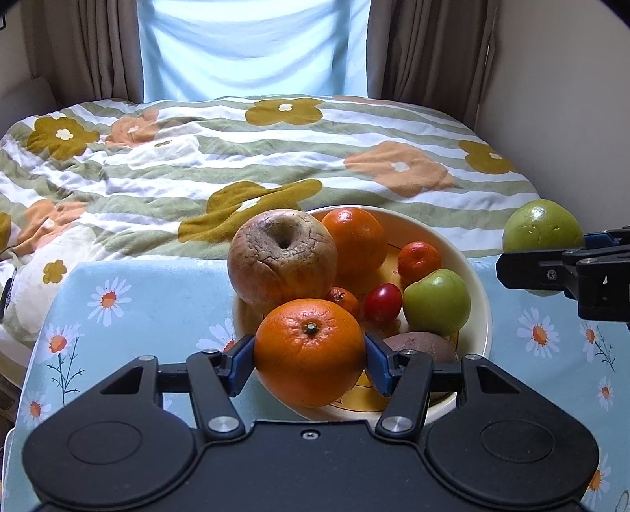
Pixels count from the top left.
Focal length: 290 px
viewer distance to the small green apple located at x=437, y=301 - 0.19 m
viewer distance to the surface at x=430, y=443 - 0.05 m
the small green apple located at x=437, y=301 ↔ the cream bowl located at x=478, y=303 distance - 0.05 m
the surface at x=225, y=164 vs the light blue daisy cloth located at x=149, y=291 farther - the surface at x=225, y=164
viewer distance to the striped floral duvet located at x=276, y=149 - 0.75 m
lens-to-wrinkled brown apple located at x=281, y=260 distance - 0.17 m
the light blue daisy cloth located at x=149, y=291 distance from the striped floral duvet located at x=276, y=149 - 0.62 m
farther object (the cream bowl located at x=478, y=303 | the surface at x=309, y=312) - the cream bowl located at x=478, y=303
